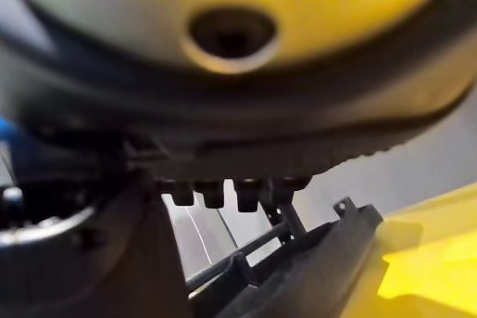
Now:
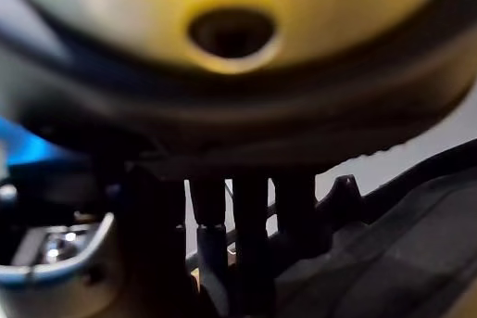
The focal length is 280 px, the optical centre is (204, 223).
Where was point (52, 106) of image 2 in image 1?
on the gripper
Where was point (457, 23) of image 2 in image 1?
on the gripper
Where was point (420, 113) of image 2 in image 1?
on the gripper
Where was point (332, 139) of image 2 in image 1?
on the gripper
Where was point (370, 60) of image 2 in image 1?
on the gripper
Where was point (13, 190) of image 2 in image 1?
on the gripper
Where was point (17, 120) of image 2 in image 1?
on the gripper
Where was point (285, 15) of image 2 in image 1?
on the gripper
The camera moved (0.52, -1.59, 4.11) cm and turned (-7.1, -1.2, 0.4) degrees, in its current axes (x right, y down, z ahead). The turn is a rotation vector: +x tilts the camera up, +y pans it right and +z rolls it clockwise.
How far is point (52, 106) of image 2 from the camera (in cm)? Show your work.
In image 1: it moves with the camera, so can't triangulate
Depth by eye ≈ 5.0 cm
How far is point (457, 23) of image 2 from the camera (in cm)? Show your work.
In image 1: it moves with the camera, so can't triangulate
Depth by eye ≈ 4.1 cm
